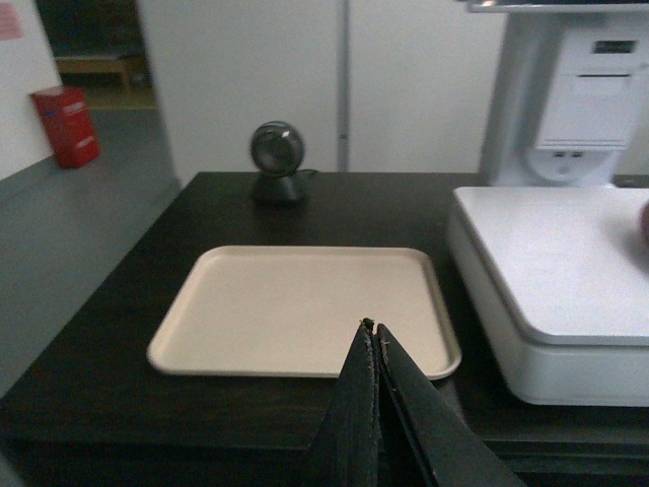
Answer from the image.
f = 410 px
For this image, determine the depth of the surface at (581, 384). In camera coordinates, the surface at (581, 384) has a depth of 32.2 cm.
Which is farther out, the surface at (146, 302) or the surface at (128, 361)? Of the pair the surface at (146, 302) and the surface at (128, 361), the one farther out is the surface at (146, 302).
What's the depth of the surface at (190, 354) in this frame? The z-distance from the camera to the surface at (190, 354) is 40.6 cm.
What's the z-distance of the surface at (12, 467) from the camera? The camera sees the surface at (12, 467) at a depth of 35.9 cm.
Nearer to camera: the surface at (399, 360), or the surface at (589, 20)? Comparing how far the surface at (399, 360) and the surface at (589, 20) are from the camera, the nearer is the surface at (399, 360).
Could you work out the distance between the surface at (399, 360) and the surface at (12, 467)? The estimated distance from the surface at (12, 467) to the surface at (399, 360) is 43.8 cm.
